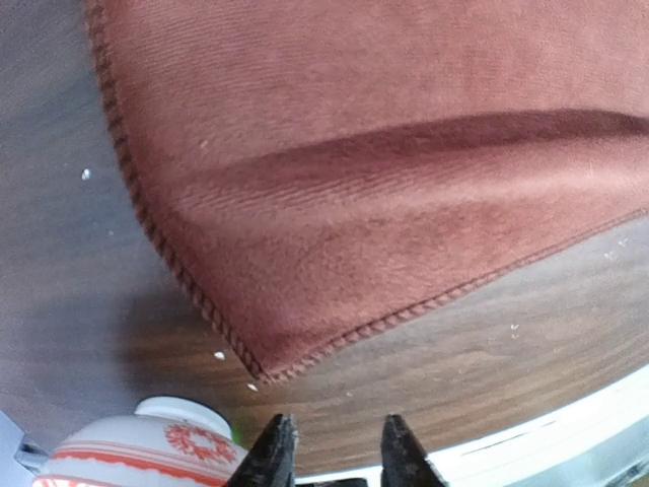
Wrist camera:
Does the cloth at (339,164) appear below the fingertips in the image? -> No.
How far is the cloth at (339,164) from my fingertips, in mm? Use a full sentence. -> The Euclidean distance from the gripper fingertips to the cloth at (339,164) is 77 mm.
